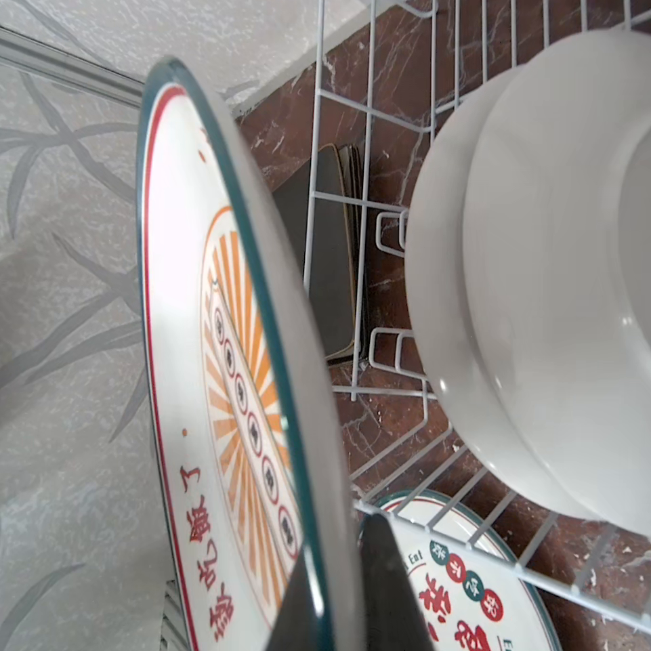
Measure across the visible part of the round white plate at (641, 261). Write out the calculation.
Real size ≈ 18.6 cm
Edges: (638, 34), (645, 534)
Size in the image = √((645 − 638)² + (534 − 34)²) = 500 px
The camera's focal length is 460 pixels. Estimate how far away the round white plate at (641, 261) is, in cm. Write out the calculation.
Distance = focal length × real size ÷ size in the image = 460 × 18.6 ÷ 500 = 17.1 cm
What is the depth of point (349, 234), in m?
0.436
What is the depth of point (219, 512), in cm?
18.5
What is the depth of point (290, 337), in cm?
6.4
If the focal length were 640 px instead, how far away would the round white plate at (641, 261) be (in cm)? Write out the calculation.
Distance = focal length × real size ÷ size in the image = 640 × 18.6 ÷ 500 = 23.8 cm
